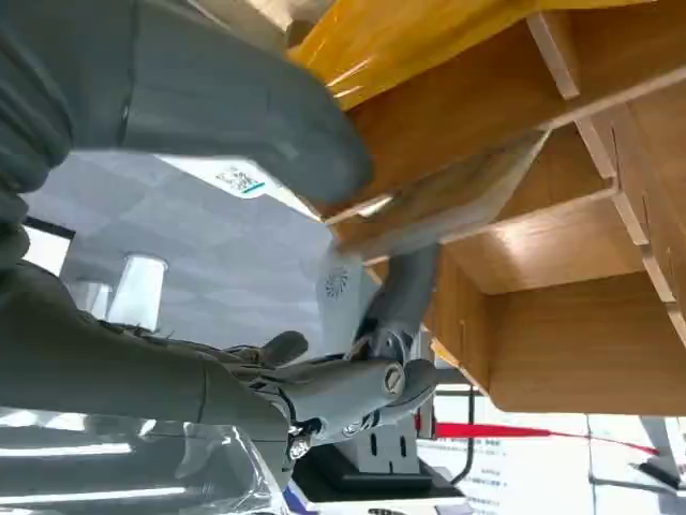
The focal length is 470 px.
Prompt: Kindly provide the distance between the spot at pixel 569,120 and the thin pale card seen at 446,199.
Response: A straight line from the spot at pixel 569,120 to the thin pale card seen at 446,199 would be 4 cm long.

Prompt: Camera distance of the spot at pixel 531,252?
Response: The distance from the camera to the spot at pixel 531,252 is 21 cm.

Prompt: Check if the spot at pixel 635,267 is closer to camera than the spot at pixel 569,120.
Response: No

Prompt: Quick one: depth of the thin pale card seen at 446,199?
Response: In this image, the depth of the thin pale card seen at 446,199 is roughly 13 cm.

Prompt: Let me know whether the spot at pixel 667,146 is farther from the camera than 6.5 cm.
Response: Yes

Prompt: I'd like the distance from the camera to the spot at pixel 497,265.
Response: By my estimate, the spot at pixel 497,265 is 23 cm from the camera.

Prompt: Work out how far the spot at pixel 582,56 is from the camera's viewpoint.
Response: Measured from the camera, the spot at pixel 582,56 is 11 cm away.

